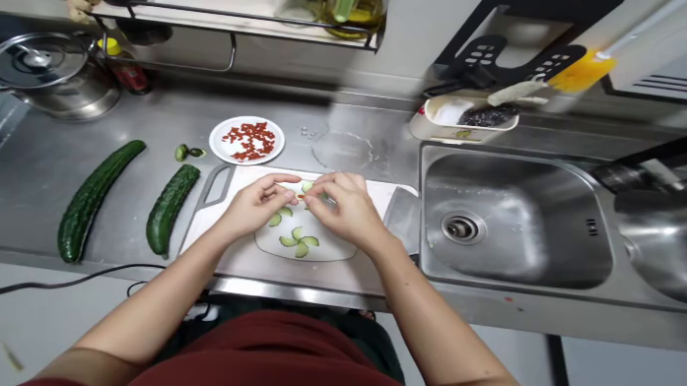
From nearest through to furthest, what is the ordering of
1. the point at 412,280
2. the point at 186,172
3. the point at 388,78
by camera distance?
1. the point at 412,280
2. the point at 186,172
3. the point at 388,78

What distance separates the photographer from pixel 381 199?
59.9 centimetres

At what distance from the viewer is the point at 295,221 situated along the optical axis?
54.1 cm

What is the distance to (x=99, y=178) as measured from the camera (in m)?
0.481

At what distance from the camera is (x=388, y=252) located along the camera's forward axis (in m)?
0.382

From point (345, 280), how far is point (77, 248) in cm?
44.2

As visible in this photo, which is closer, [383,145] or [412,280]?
[412,280]

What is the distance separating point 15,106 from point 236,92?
0.458 metres

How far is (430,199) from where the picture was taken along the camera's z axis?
837 mm

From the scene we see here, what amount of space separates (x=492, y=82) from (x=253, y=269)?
549mm

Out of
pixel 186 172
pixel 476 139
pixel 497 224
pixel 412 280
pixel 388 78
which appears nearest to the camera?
pixel 412 280

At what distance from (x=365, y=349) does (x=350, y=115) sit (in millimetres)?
555

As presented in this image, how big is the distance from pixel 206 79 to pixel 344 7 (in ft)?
1.406

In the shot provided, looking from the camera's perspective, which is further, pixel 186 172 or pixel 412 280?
pixel 186 172

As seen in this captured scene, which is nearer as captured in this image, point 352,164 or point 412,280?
point 412,280

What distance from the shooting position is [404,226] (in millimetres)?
577

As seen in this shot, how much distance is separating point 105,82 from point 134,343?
598 millimetres

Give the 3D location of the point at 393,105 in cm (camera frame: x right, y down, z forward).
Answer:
(9.8, -24.1, 66.1)

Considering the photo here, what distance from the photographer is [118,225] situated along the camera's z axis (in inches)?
19.57

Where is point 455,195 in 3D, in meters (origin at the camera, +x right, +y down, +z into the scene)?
(0.282, 0.006, 0.872)

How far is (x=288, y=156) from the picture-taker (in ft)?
2.014

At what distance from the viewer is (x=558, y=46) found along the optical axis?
52.0 cm

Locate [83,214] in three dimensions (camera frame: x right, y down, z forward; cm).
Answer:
(-43.1, 4.9, 45.8)
